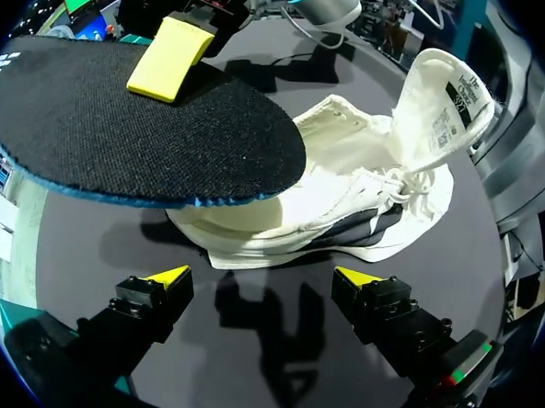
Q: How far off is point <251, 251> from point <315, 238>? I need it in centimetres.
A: 4.1 centimeters
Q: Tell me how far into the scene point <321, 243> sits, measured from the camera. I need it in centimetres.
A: 12.4 centimeters
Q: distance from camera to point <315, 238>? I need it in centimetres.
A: 11.6 centimeters
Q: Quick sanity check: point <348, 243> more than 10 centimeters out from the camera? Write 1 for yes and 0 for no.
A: 1
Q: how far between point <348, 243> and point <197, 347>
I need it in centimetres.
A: 17.4 centimeters
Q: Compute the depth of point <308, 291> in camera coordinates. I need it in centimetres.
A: 16.7 centimeters
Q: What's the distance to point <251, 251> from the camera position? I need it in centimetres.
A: 12.2 centimeters
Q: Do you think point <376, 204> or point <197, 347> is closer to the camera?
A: Point <376, 204>
